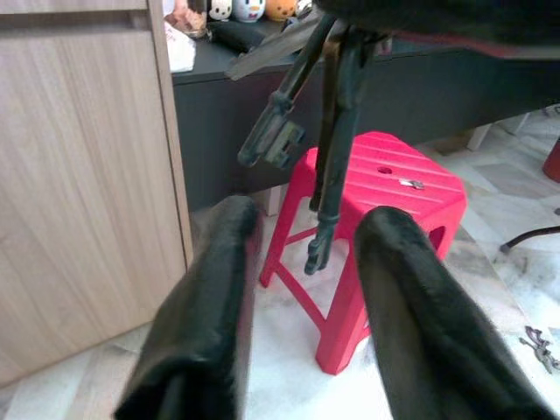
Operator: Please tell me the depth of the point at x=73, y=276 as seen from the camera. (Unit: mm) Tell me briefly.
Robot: Depth: 601 mm.
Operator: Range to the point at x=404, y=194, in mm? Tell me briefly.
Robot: Somewhere near 655 mm.
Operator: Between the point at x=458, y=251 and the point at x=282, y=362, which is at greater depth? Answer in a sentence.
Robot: It's the point at x=458, y=251.
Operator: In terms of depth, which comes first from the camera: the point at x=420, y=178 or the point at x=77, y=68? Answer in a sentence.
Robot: That's the point at x=77, y=68.
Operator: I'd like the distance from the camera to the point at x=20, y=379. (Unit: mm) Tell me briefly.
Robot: About 702 mm.
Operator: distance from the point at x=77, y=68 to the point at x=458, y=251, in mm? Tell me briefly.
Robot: About 1183 mm.
